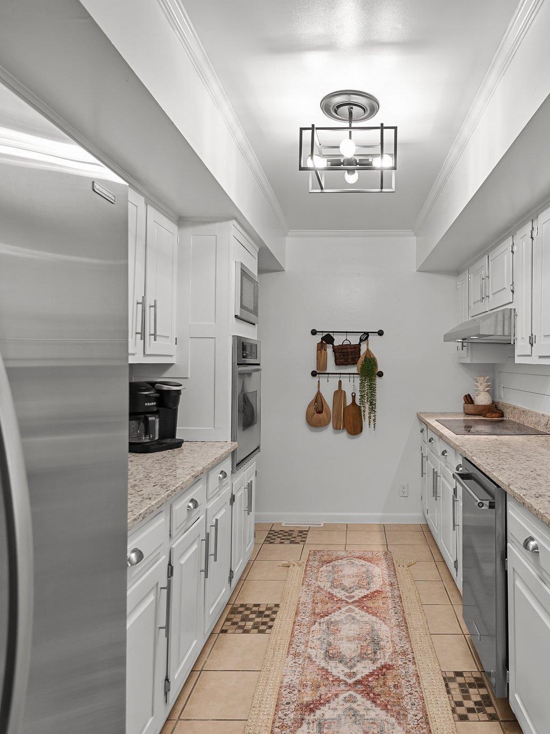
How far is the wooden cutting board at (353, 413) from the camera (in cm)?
410.2
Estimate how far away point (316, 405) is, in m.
4.047
